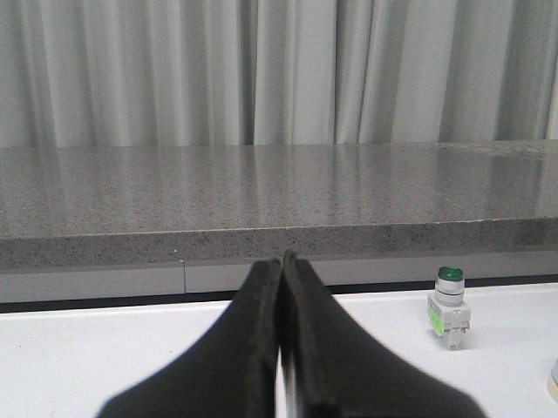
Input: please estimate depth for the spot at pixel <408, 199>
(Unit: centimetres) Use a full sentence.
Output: Judging by eye, the spot at pixel <408, 199> is 63.1 cm from the camera.
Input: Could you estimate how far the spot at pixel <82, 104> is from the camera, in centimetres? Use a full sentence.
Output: The camera depth at the spot at pixel <82, 104> is 111.0 cm.
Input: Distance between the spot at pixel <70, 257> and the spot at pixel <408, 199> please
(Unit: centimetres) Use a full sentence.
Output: The spot at pixel <70, 257> and the spot at pixel <408, 199> are 45.8 cm apart.
